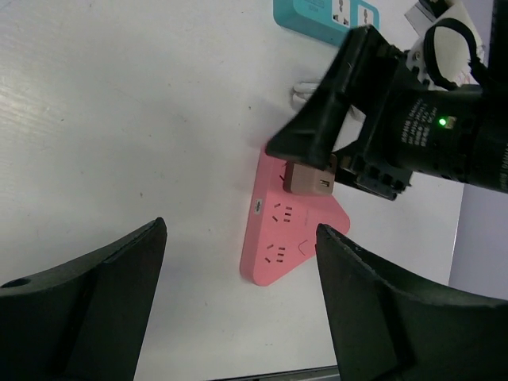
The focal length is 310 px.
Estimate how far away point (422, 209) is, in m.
0.573
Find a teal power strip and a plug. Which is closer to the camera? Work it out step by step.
Teal power strip: pixel (325, 20), depth ≈ 34.2 cm
Plug: pixel (304, 180), depth ≈ 28.9 cm
Depths: 28.9 < 34.2
Closer to the camera: plug
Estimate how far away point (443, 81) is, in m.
0.213
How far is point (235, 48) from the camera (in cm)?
30.9
